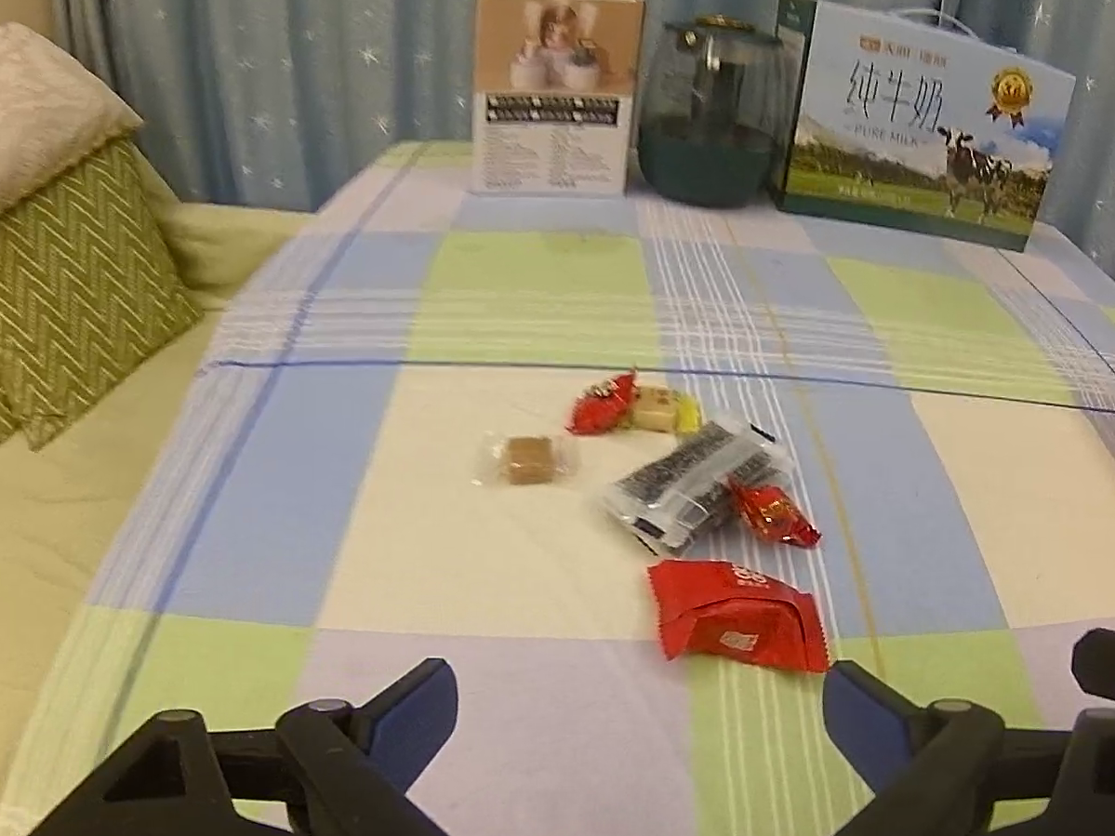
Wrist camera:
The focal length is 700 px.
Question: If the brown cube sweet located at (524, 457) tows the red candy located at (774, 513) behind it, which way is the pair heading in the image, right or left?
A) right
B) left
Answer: B) left

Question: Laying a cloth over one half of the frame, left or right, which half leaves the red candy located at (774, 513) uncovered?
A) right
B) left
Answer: B) left

